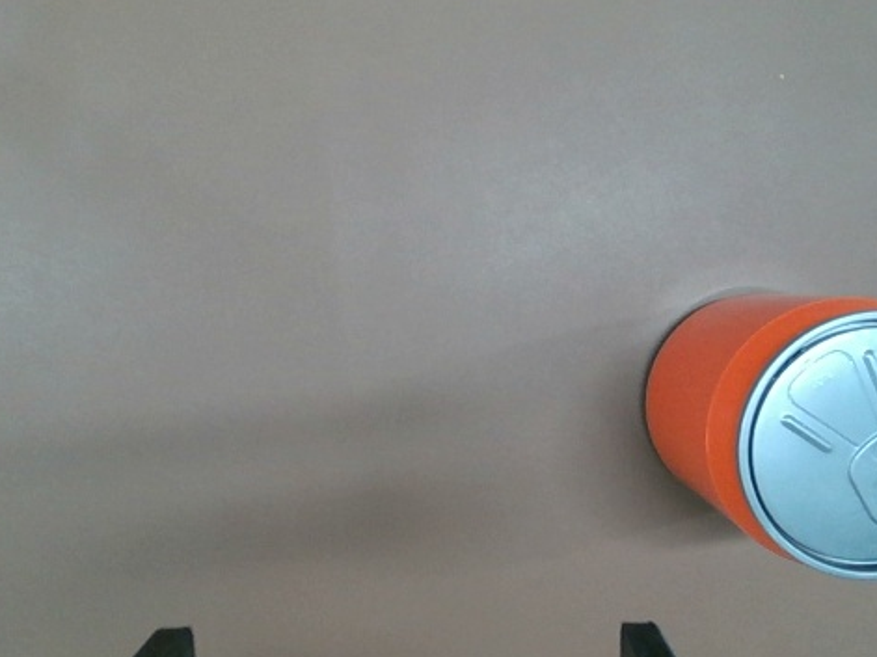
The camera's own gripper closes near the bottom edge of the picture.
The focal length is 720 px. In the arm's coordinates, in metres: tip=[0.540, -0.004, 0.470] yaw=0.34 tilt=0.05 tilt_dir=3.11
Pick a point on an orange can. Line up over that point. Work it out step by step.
Orange can: pixel (786, 427)
Spot straight below the gripper: (465, 388)
Offset right in the picture ~ 0.199 m
Offset up in the picture ~ 0.000 m
Picture right, in the arm's axes = (cos(yaw), sin(yaw)) = (cos(0.34), sin(0.34)) = (0.943, 0.333)
Picture up, in the arm's axes = (-sin(yaw), cos(yaw)) = (-0.333, 0.943)
Move = offset right * picture right + offset up * picture up = 0.199 * (0.943, 0.333) + 0.000 * (-0.333, 0.943) = (0.188, 0.066) m
Goal = tip + move = (0.540, -0.004) + (0.188, 0.066) = (0.728, 0.062) m
Distance to move = sqrt(0.188**2 + 0.066**2) = 0.199 m
Already lined up (within 0.02 m)? 0.199 >= 0.02, so no
